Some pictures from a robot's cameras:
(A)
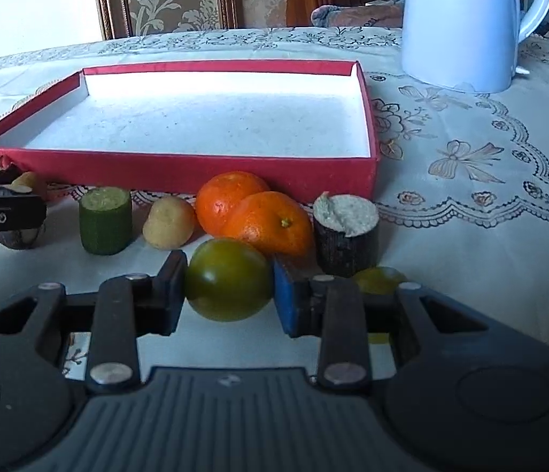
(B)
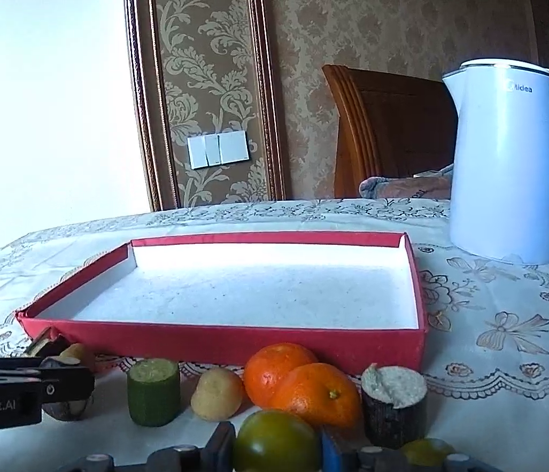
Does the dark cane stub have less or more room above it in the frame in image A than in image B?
Less
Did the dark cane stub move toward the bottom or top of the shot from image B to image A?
Top
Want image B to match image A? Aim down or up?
Down
